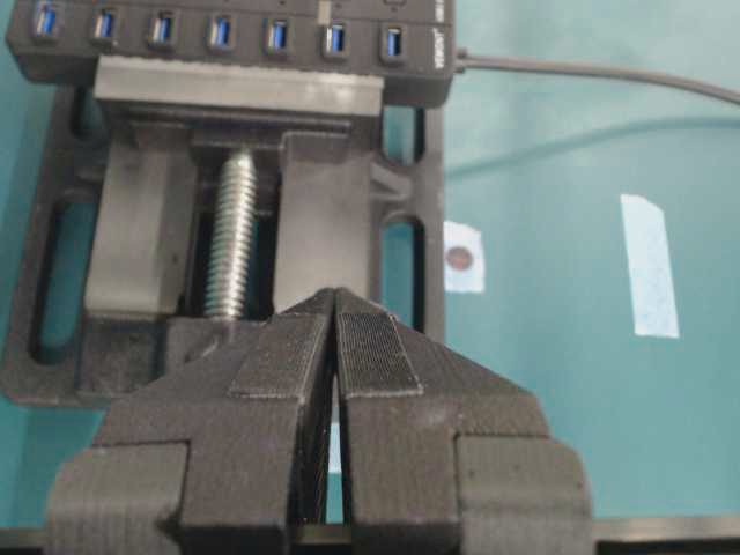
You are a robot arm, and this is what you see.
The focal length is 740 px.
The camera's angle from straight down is 21 degrees.
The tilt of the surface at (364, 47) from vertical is 83 degrees.
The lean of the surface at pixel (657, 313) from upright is 90 degrees.
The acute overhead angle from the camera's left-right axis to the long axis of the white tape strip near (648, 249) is 89 degrees.
